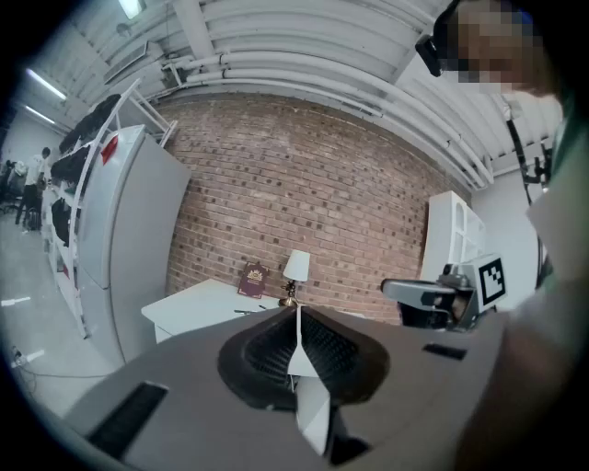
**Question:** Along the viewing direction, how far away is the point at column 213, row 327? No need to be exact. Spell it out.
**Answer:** six centimetres

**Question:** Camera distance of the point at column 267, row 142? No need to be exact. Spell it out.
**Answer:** ninety-nine centimetres

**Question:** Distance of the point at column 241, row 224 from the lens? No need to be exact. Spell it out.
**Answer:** ninety-six centimetres

